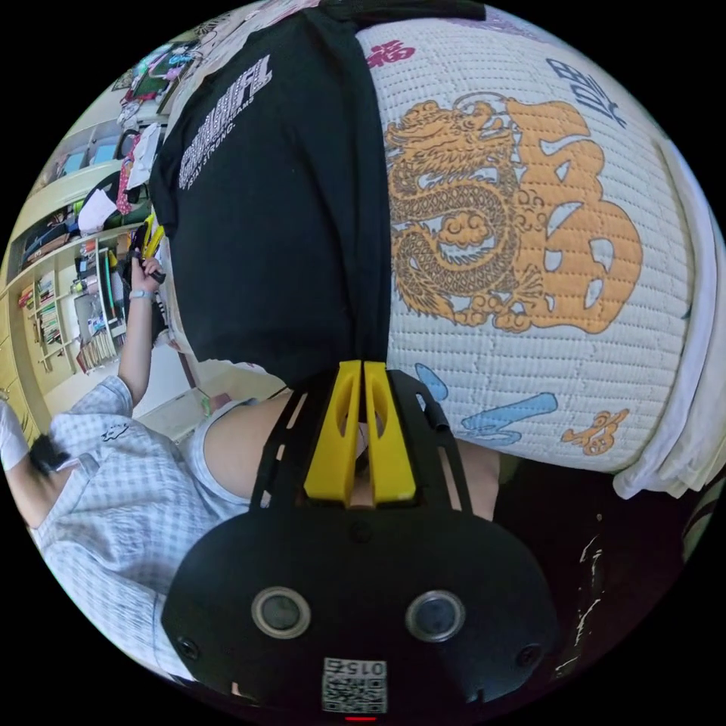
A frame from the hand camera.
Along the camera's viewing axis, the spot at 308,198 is 6 inches out.
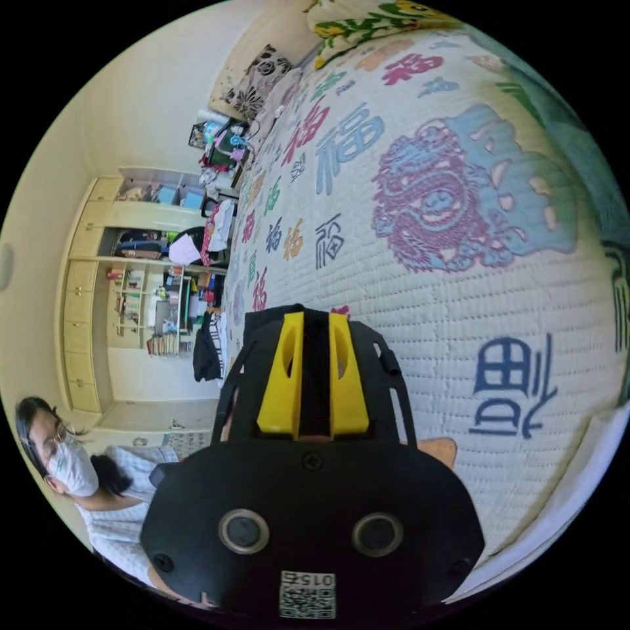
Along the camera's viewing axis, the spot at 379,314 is 6 inches out.
